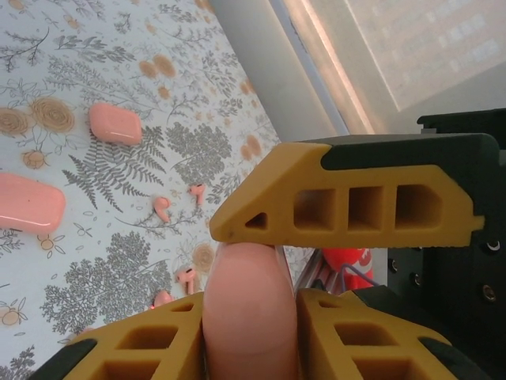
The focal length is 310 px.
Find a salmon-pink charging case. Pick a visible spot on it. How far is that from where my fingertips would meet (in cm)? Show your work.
Where the fingertips would meet: at (255, 306), depth ≈ 9.3 cm
Salmon-pink charging case: at (32, 205), depth ≈ 25.4 cm
Forward = object depth − fingertip depth = 25.4 − 9.3 = 16.1 cm
Right of the fingertips ≈ -18.1 cm
Down from the fingertips ≈ -2.2 cm
Straight-line distance = √(forward² + right² + down²) = √(16.1² + (-18.1)² + (-2.2)²) = 24.3 cm
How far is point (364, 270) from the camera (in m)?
0.635
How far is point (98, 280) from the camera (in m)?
0.294
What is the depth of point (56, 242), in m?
0.277
